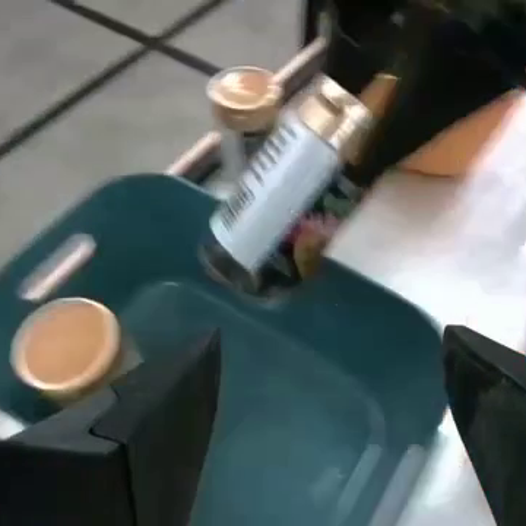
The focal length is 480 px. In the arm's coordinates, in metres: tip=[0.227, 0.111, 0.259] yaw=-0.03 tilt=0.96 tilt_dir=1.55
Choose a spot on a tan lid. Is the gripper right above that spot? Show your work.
Tan lid: pixel (65, 344)
Going straight down, the gripper lands at: (314, 513)
Offset right in the image ≈ -0.144 m
Offset up in the image ≈ 0.073 m
Image right, in the arm's axes = (cos(yaw), sin(yaw)) = (cos(-0.03), sin(-0.03)) = (1.000, -0.030)
Image up, in the arm's axes = (-sin(yaw), cos(yaw)) = (0.030, 1.000)
Move = offset right × image right + offset up × image up = -0.144 × (1.000, -0.030) + 0.073 × (0.030, 1.000) = (-0.142, 0.077) m
Target = tip + move = (0.227, 0.111) + (-0.142, 0.077) = (0.085, 0.188) m
Length of the move = √((-0.142)² + 0.077²) = 0.162 m
Lined up (within 0.02 m)? 0.162 ≥ 0.02, so no
